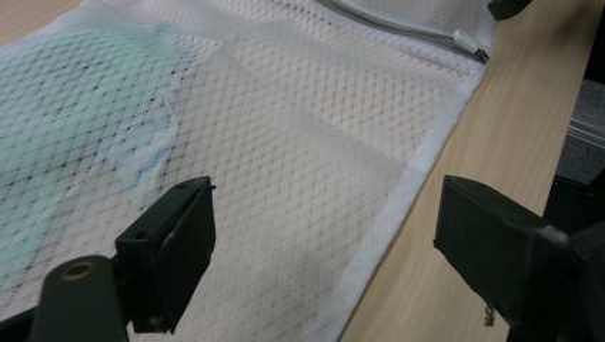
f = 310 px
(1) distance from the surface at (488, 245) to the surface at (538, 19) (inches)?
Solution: Measured in 3D, the distance from the surface at (488, 245) to the surface at (538, 19) is 11.0 in.
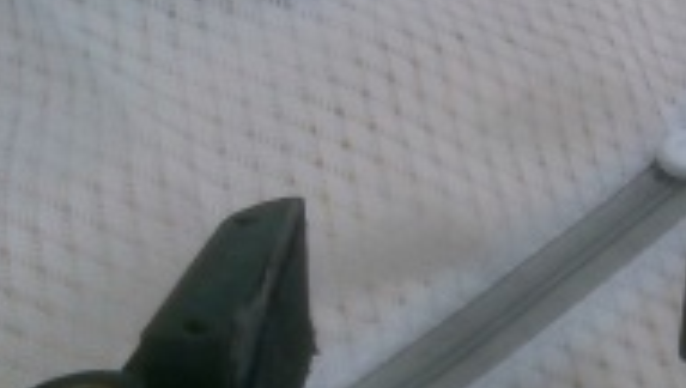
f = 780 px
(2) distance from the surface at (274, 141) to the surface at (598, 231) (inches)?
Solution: Measured in 3D, the distance from the surface at (274, 141) to the surface at (598, 231) is 2.9 in.
